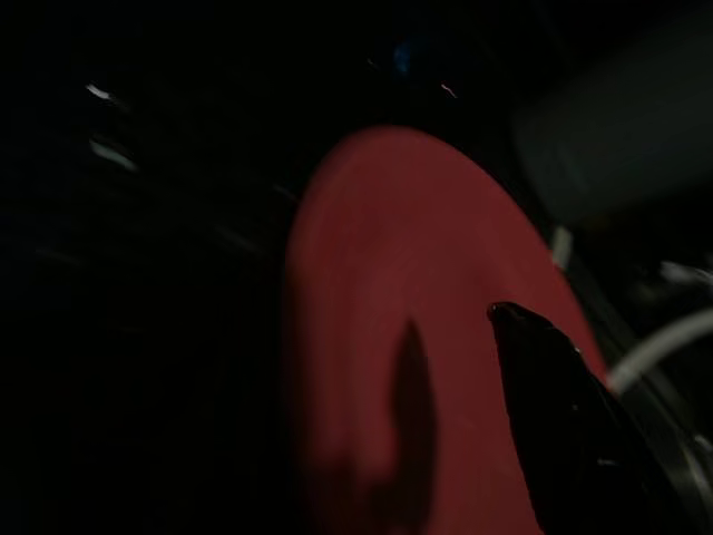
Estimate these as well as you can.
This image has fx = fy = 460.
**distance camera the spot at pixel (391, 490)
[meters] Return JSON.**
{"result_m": 0.117}

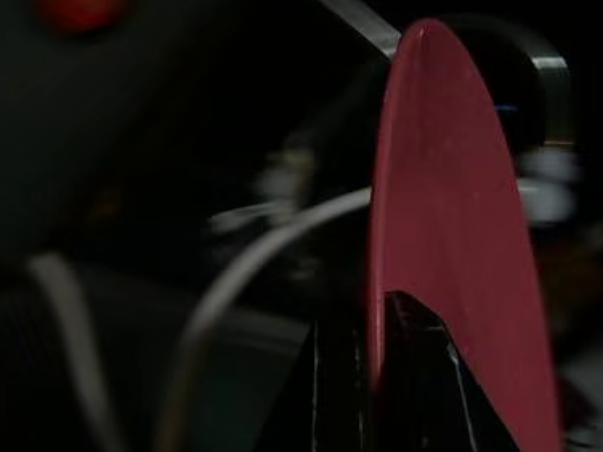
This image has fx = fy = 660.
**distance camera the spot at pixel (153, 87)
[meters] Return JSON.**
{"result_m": 0.343}

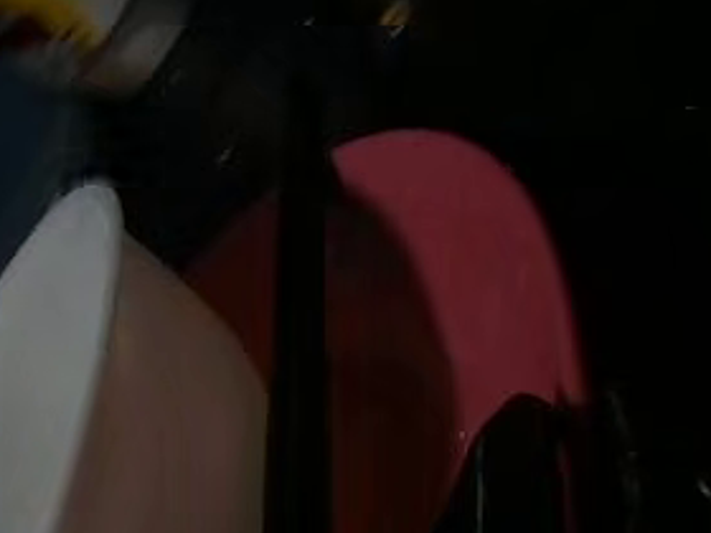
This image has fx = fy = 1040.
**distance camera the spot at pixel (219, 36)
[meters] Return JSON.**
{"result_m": 0.353}

